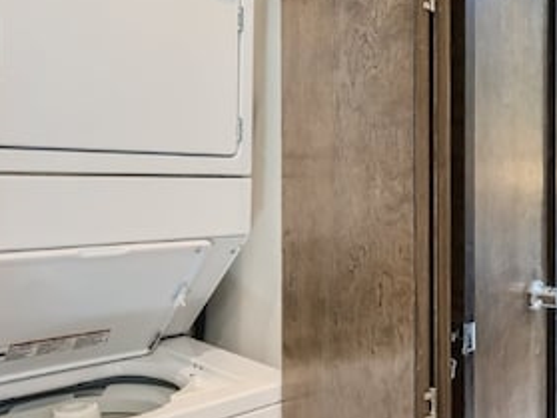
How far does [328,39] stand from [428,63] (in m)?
0.28

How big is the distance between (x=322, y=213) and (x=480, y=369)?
0.46 meters

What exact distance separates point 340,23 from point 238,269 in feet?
2.39

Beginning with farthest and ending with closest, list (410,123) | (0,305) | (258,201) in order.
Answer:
(258,201)
(0,305)
(410,123)

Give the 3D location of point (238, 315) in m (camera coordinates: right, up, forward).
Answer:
(-0.09, -0.28, 1.69)

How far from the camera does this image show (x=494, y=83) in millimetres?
1261

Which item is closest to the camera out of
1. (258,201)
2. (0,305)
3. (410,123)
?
(410,123)

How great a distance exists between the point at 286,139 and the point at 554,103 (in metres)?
0.67

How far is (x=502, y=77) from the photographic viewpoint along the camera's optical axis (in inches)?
50.7

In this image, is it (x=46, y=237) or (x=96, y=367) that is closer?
(x=46, y=237)

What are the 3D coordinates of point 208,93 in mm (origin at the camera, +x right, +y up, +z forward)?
(-141, 251, 1388)

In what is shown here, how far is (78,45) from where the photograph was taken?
4.03 ft

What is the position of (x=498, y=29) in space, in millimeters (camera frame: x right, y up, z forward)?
(473, 388, 1271)

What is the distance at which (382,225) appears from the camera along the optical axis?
44.1 inches

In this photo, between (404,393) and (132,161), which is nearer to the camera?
(404,393)

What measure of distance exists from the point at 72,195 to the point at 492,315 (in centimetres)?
86

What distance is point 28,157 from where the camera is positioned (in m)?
1.20

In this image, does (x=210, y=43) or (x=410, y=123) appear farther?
(x=210, y=43)

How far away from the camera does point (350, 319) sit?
121cm

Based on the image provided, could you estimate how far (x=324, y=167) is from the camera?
1259mm

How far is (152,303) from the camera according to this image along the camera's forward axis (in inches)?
59.6

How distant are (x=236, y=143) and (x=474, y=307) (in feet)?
2.08

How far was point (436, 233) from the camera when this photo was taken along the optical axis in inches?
40.7
